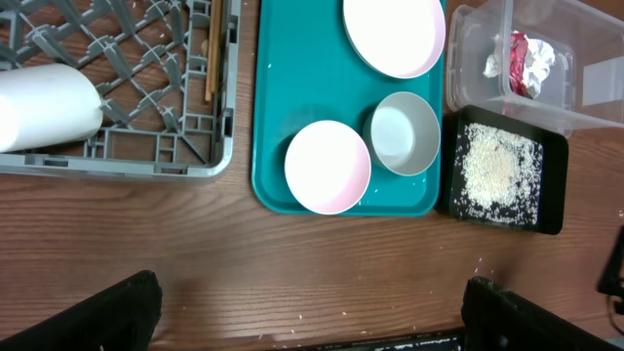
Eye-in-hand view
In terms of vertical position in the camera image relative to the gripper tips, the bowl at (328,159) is further up.
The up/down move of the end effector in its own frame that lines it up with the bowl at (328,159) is 10 centimeters down.
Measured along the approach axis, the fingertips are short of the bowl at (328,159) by 33 centimeters.
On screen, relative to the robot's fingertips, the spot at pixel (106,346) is lower.
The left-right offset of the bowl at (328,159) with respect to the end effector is 2 centimeters right.
